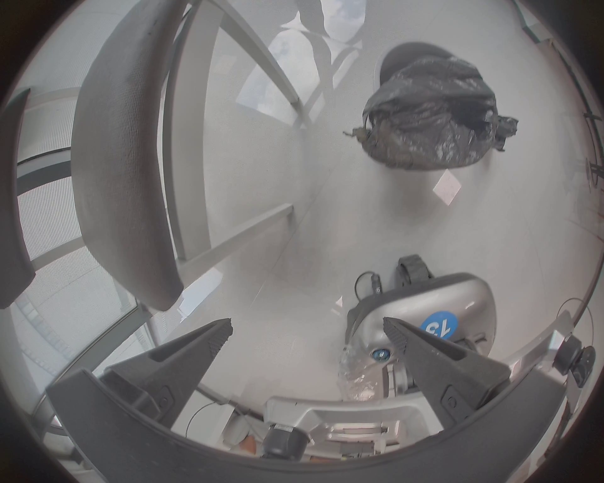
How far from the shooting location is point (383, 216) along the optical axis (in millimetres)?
452

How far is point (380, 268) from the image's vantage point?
51.1 centimetres

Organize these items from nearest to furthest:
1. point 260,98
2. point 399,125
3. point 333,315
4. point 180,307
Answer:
point 399,125 → point 260,98 → point 333,315 → point 180,307

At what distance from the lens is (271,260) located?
59.5 centimetres

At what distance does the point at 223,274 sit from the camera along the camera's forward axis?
683mm

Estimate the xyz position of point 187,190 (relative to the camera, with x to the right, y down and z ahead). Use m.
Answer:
(-0.100, -0.046, 0.123)

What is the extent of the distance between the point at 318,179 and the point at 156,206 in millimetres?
429

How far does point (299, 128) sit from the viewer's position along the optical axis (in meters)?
0.415

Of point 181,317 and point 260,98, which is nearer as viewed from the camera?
point 260,98

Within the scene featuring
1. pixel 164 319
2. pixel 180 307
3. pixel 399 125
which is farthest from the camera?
pixel 164 319

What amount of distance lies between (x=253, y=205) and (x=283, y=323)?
53.2 centimetres

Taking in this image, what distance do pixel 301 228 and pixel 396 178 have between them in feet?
1.068

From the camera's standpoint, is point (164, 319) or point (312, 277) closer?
point (312, 277)

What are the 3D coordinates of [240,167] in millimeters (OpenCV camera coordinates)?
(-201, -249, 497)

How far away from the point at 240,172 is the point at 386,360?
26.36 inches

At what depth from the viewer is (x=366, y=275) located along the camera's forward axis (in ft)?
1.738

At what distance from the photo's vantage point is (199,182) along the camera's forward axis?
0.456 feet

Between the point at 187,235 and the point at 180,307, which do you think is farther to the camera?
the point at 180,307

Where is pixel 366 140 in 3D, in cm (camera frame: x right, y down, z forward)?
(8.7, -13.6, 18.7)

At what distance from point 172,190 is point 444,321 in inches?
18.91

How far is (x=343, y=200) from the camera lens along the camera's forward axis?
463 mm

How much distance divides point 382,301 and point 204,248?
14.41 inches

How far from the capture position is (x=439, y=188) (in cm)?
38.0
